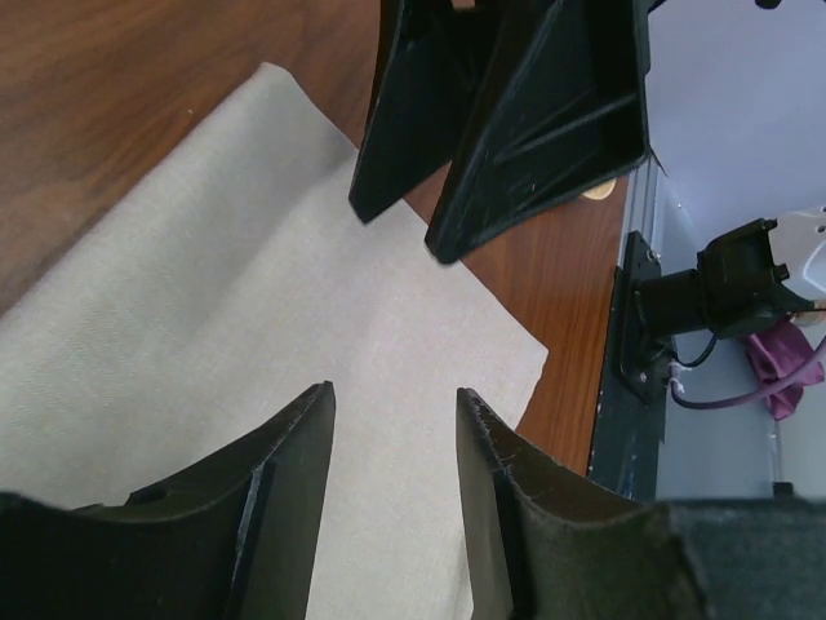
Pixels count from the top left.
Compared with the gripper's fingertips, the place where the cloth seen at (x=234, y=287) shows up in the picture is higher.
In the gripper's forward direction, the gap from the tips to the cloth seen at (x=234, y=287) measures 7.8 centimeters.
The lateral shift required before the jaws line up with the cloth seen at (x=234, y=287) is 7.5 centimeters to the left.
